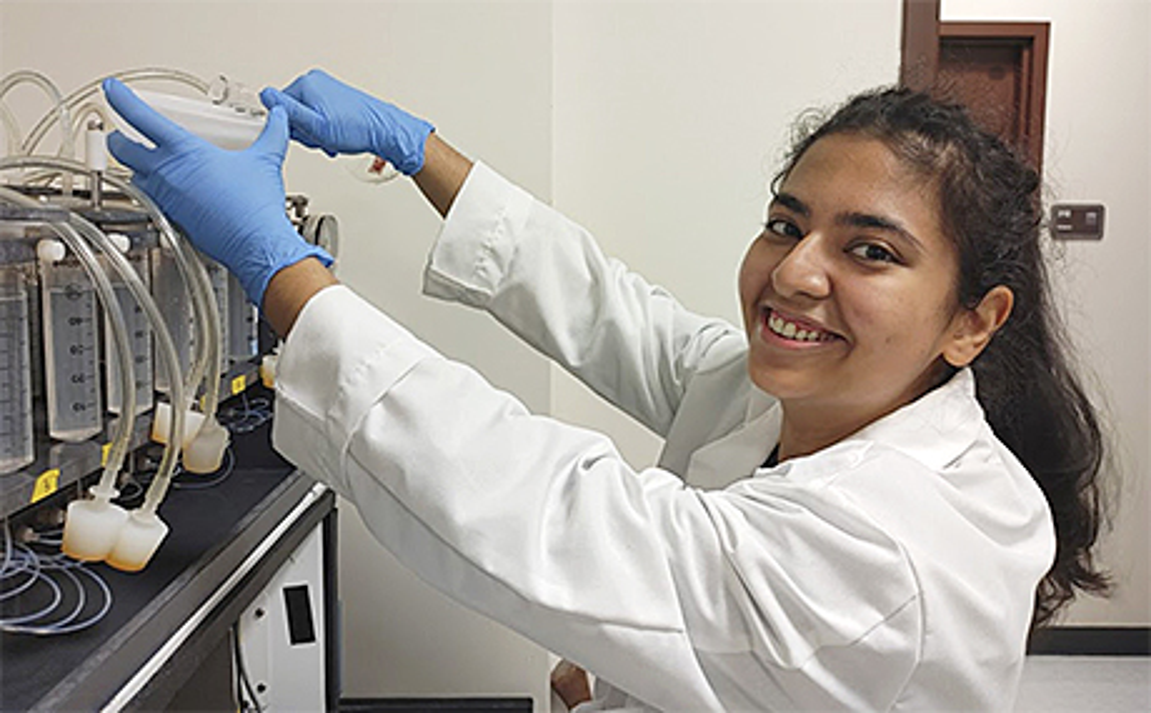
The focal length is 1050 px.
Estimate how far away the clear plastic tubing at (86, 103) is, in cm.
143.8
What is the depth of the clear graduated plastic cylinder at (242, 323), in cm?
151.6
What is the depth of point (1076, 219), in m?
2.92
